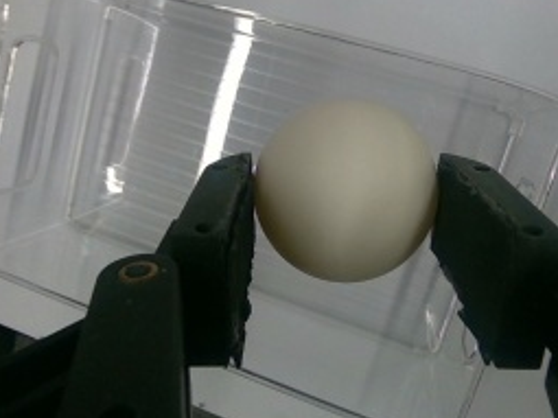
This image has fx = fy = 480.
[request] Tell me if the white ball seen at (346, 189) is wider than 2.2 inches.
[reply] no
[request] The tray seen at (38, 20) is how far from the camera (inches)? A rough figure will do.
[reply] 13
